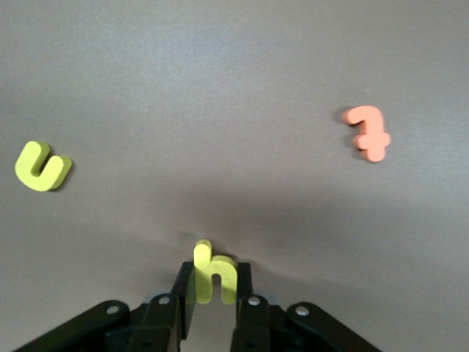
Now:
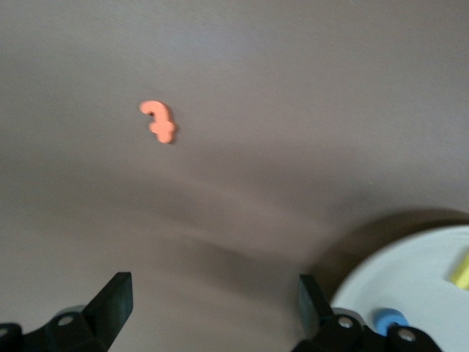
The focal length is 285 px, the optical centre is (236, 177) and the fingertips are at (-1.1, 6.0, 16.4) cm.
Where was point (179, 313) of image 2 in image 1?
out of view
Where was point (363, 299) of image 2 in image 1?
out of view
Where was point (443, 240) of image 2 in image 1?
out of view
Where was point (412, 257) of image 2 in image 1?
out of view
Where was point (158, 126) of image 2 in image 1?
[369, 139]
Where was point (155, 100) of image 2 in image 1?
[367, 105]
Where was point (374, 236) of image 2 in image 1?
out of view
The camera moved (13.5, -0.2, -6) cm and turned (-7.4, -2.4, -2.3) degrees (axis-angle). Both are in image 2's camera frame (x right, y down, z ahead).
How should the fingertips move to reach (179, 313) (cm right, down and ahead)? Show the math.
Same point in image 1: out of view, so can't triangulate
Depth ≈ 25.1 cm
Right of the camera = (x - centre x) * depth / focal length = (179 - 236) * 25.1 / 285 = -5.0 cm
Down from the camera = (y - centre y) * depth / focal length = (313 - 177) * 25.1 / 285 = 12.0 cm
Offset = (right, down, depth) - fingertips = (-5.0, 12.0, 25.1) - (-1.1, 6.0, 16.4) = (-3.9, 6.0, 8.7) cm
Is that point where the fingertips would close? no
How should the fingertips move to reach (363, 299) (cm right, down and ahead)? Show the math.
Same point in image 1: out of view, so can't triangulate
Depth ≈ 22.6 cm
Right of the camera ≈ 10.2 cm
Down from the camera ≈ 9.8 cm
Offset = (right, down, depth) - fingertips = (10.2, 9.8, 22.6) - (-1.1, 6.0, 16.4) = (11.3, 3.8, 6.2) cm
Is that point where the fingertips would close? no
